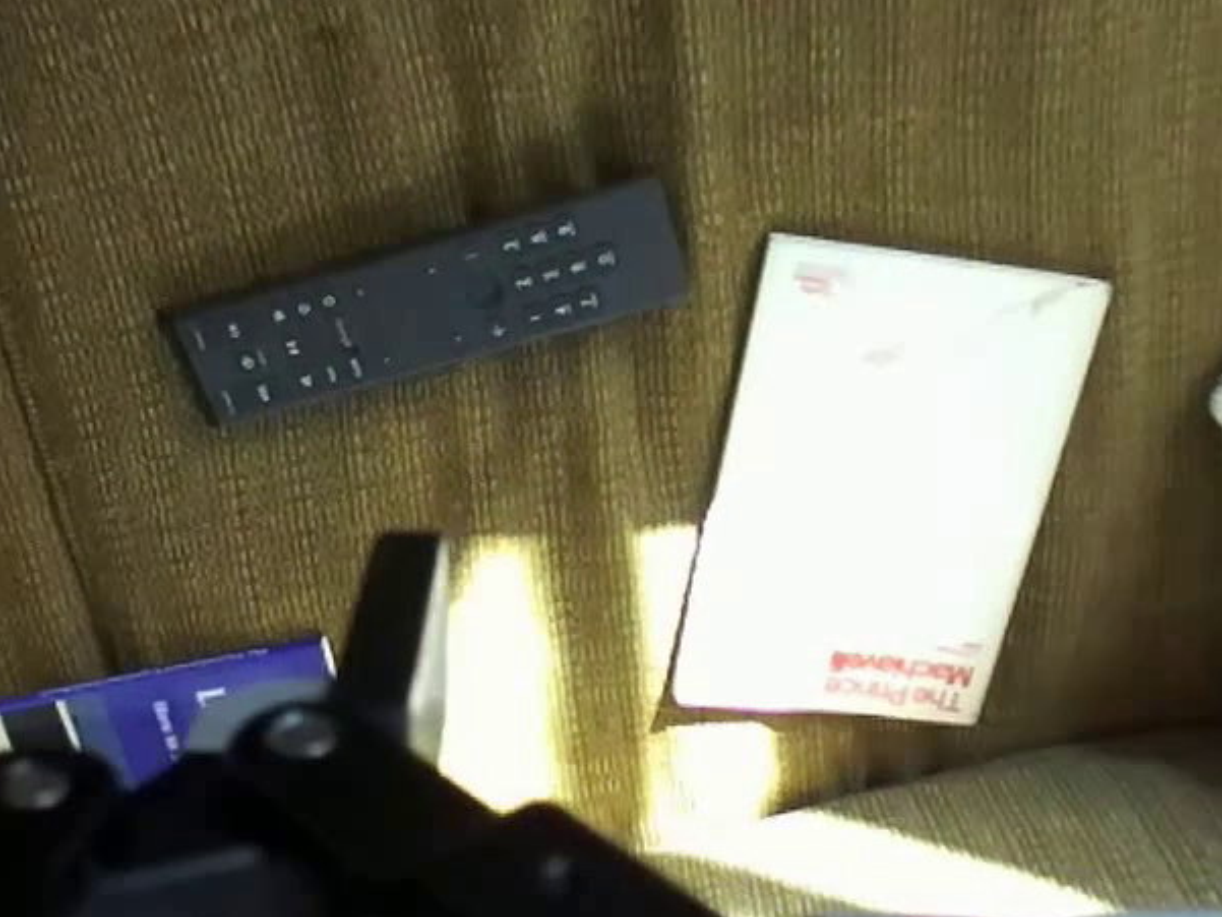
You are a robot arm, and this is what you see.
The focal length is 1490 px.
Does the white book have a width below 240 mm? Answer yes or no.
Yes.
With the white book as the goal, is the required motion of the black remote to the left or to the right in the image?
Right.
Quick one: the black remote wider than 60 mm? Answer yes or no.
No.
